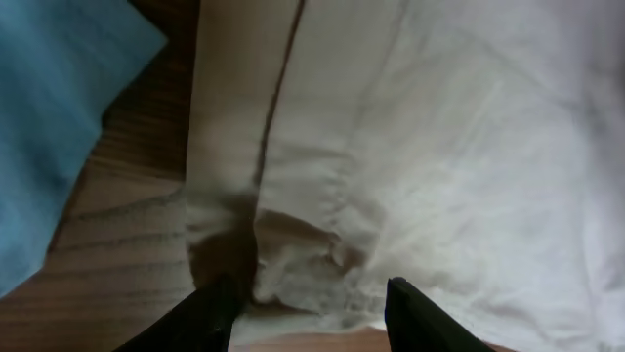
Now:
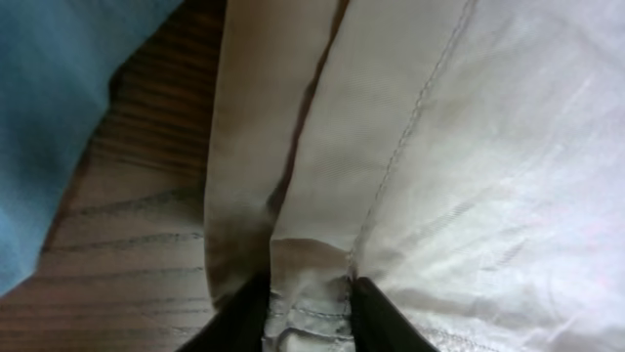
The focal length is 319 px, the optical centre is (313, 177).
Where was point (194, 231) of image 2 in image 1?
[175, 231]
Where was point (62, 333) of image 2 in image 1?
[63, 322]
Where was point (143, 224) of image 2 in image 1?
[131, 226]
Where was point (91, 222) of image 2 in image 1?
[88, 225]
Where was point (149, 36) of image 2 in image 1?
[132, 80]
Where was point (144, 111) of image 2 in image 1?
[129, 136]
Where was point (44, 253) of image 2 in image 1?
[50, 252]
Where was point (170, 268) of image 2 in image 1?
[155, 263]
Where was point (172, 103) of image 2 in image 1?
[152, 128]
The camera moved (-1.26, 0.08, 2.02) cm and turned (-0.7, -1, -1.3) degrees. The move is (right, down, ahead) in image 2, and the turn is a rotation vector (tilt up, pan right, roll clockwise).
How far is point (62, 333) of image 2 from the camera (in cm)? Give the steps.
Match in image 1: (63, 322)
Lens distortion: small
Corrected for the turn = (63, 322) rotated by (0.7, 1, 1.3) degrees = (70, 310)
Shift in y = 310 - 333 = -23 px
Pixels from centre = 310 - 177 = 133 px
Depth = (focal length * move down - pixels from centre * move ahead) / shift = (319 * 0.08 - 133 * 2.02) / (-23) = (25.52 - 268.66) / (-23) = -243.14 / (-23) = 10.6 cm
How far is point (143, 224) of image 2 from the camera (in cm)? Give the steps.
Match in image 1: (131, 226)
Lens distortion: small
Corrected for the turn = (131, 226) rotated by (0.7, 1, 1.3) degrees = (138, 218)
Shift in y = 218 - 224 = -6 px, too small to triangulate
Depth ~ 8.9 cm
